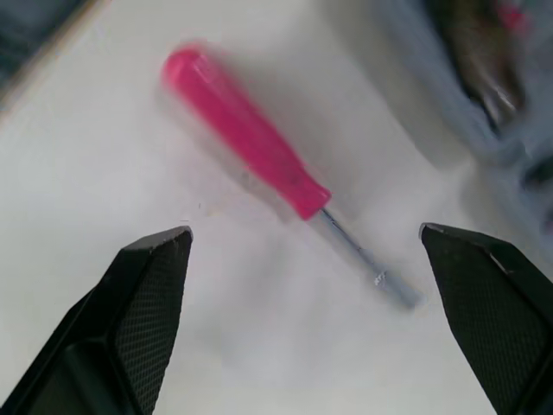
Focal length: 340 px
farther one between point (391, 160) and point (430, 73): point (391, 160)
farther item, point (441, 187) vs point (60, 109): point (441, 187)
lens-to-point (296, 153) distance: 15.8 cm
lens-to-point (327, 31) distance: 14.3 cm
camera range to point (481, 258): 7.3 cm
